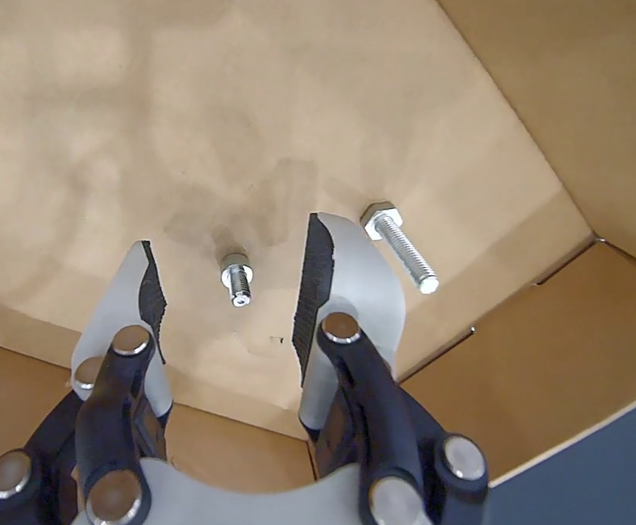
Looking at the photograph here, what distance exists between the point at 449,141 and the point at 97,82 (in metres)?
0.117

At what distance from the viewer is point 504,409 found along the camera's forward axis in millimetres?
187

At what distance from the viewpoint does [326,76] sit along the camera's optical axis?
0.369 feet

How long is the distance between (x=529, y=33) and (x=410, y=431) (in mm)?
97

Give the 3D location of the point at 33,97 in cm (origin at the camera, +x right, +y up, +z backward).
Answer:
(-8.2, 4.7, -9.3)

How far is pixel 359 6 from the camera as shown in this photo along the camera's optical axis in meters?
0.103

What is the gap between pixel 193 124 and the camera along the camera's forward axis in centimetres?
11.0

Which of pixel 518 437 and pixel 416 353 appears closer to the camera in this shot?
pixel 518 437

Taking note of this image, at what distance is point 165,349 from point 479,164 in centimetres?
15.6

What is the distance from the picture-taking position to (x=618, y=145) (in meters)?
0.110

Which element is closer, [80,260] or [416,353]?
[80,260]

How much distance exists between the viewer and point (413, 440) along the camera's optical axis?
0.071 meters

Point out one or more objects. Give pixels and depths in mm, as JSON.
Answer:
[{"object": "bolt", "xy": [236, 279], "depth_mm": 137}]

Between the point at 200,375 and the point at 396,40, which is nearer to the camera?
the point at 396,40

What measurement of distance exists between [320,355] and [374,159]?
7.8cm

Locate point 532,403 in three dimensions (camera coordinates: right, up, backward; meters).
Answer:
(0.096, -0.064, -0.180)

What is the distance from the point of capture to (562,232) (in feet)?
0.599

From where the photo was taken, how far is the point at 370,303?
0.318 feet
